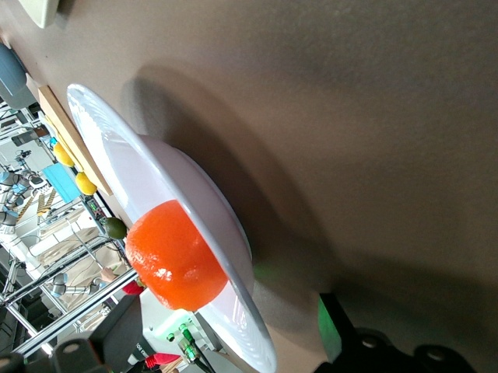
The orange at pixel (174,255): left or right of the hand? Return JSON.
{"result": "left"}
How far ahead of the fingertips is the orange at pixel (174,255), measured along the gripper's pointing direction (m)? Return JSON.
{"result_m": 0.014}
